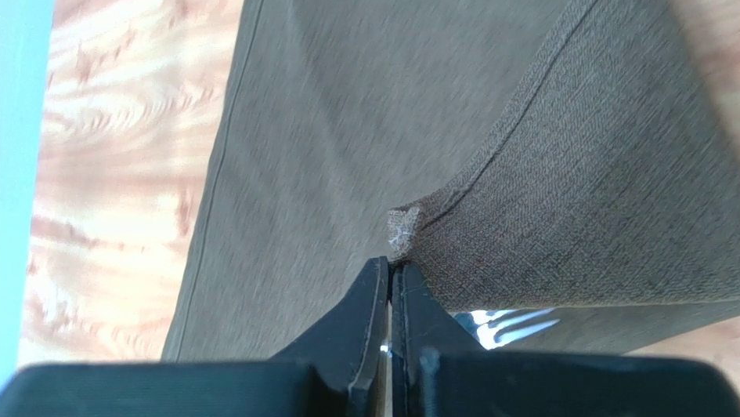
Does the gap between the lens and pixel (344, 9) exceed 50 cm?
No.
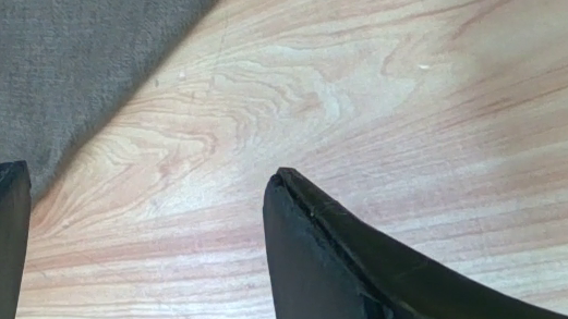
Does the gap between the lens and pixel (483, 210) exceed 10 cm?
Yes.
